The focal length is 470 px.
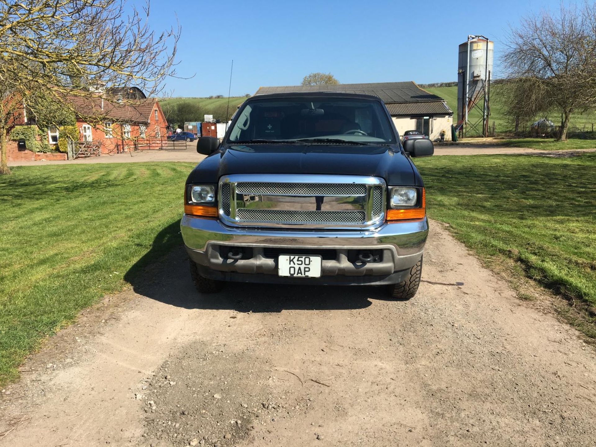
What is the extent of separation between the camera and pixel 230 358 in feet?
10.9

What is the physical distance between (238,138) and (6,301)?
272 cm

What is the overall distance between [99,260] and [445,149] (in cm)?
2996

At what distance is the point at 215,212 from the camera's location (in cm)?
396

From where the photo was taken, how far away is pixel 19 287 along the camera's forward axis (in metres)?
4.82

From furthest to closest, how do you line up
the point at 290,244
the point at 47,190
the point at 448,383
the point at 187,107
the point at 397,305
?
the point at 187,107
the point at 47,190
the point at 397,305
the point at 290,244
the point at 448,383

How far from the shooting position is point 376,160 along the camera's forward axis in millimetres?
4020

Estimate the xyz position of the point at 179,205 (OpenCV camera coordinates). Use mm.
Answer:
(-2566, -386, 10234)

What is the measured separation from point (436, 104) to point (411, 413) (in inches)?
1919

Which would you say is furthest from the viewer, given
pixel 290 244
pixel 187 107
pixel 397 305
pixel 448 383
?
pixel 187 107

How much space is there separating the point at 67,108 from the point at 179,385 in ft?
35.4

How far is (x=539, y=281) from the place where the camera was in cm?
501

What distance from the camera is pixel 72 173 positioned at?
787 inches

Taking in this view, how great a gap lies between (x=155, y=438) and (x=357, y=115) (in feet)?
12.9

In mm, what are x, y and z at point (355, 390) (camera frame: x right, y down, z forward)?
(356, 1030, 2914)

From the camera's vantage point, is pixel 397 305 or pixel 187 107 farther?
pixel 187 107

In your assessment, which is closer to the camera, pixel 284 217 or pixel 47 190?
pixel 284 217

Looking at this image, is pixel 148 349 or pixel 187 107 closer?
pixel 148 349

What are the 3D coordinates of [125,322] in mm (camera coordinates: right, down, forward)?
(-1449, 828, 3979)

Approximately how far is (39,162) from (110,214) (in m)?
26.6

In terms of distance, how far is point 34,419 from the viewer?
260cm

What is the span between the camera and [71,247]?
6582 mm

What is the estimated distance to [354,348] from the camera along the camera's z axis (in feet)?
11.4
